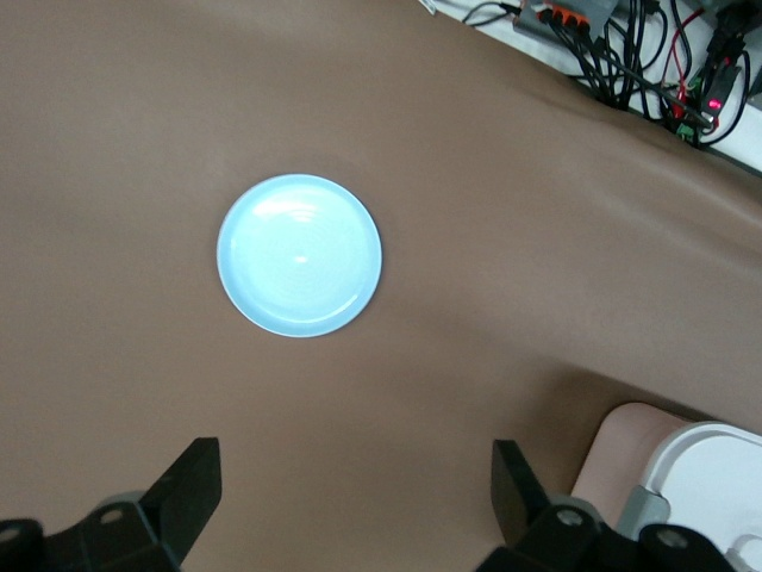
Measured across, the blue plate at [300, 255] comes to 19 cm.
Seen from the camera, the blue plate at [300, 255] lies at a depth of 54 cm.
